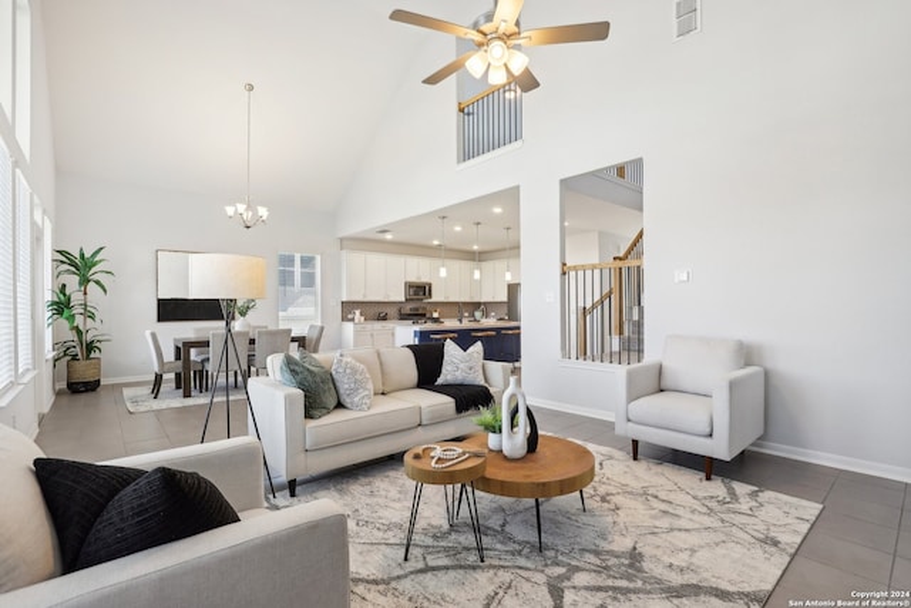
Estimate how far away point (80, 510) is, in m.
1.151
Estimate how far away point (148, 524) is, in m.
1.067
